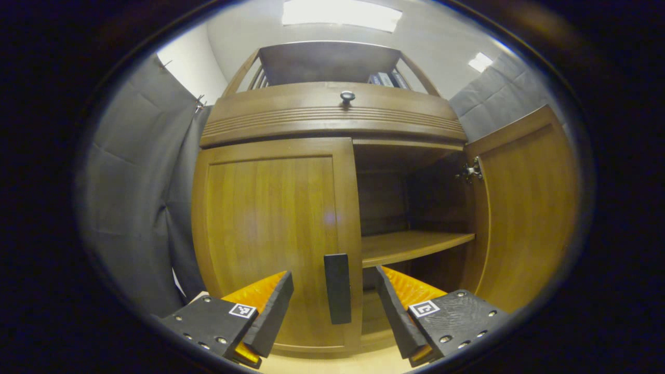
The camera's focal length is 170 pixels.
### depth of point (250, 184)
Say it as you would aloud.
Twenty-six centimetres

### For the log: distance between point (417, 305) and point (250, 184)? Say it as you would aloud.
Twenty-eight centimetres

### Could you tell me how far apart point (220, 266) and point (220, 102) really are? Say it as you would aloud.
Forty-two centimetres

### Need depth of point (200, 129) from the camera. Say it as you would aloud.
Eighty-seven centimetres

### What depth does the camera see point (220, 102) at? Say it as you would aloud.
Twenty-nine centimetres

